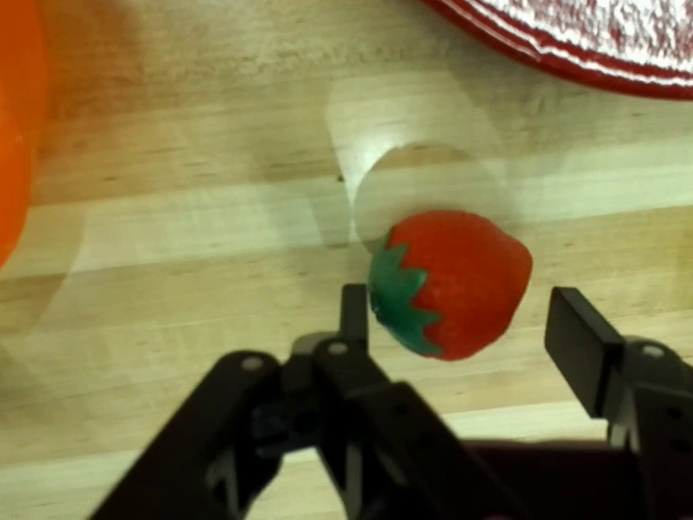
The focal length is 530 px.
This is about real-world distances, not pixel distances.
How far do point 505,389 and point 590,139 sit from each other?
119mm

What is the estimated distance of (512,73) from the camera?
0.143m

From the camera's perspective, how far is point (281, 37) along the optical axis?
5.31 inches

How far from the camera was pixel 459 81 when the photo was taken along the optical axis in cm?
14.4

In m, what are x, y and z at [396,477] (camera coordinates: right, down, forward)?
(0.008, 0.033, 0.081)

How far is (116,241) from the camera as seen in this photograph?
172mm

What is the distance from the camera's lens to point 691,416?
3.58 inches

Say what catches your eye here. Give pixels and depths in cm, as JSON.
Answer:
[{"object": "strawberry", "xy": [452, 284], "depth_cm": 14.4}, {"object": "red plate", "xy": [662, 42], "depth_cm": 11.7}, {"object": "table", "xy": [192, 302], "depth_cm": 19.0}]

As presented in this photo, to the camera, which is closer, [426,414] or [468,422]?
[426,414]

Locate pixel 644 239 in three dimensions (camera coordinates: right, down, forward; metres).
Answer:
(0.105, -0.007, 0.182)

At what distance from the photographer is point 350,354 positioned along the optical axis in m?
0.119

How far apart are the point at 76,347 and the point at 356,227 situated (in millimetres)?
115

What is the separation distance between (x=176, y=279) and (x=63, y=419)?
96 millimetres

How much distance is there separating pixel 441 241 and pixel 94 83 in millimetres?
101

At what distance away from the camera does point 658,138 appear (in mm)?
158

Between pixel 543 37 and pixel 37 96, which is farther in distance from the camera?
pixel 37 96

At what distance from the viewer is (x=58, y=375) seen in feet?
0.685

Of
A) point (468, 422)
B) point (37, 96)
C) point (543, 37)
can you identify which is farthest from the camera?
point (468, 422)
